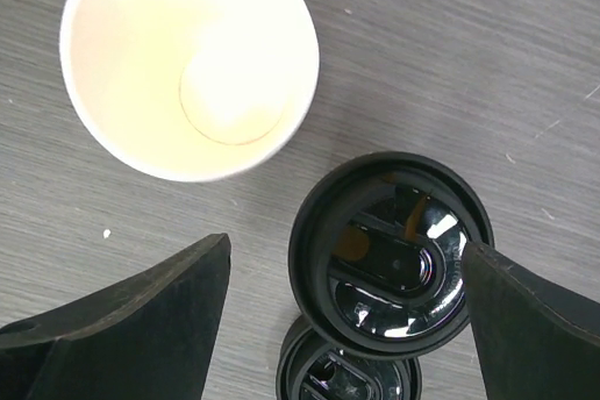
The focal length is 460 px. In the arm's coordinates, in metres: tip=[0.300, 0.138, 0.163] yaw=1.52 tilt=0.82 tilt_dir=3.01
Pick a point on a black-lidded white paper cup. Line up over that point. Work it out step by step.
Black-lidded white paper cup: pixel (387, 255)
Spot straight below the gripper: (338, 238)
Offset right in the image ≈ 0.020 m
Offset up in the image ≈ -0.008 m
Image right, in the arm's axes = (cos(yaw), sin(yaw)) = (cos(1.52), sin(1.52)) = (0.051, 0.999)
Image up, in the arm's axes = (-sin(yaw), cos(yaw)) = (-0.999, 0.051)
Move = offset right × image right + offset up × image up = 0.020 × (0.051, 0.999) + (-0.008) × (-0.999, 0.051) = (0.009, 0.020) m
New position = tip + move = (0.300, 0.138) + (0.009, 0.020) = (0.309, 0.158) m
Length of the move = √(0.009² + 0.020²) = 0.022 m
Lined up to begin with (within 0.02 m)? 0.022 ≥ 0.02, so no
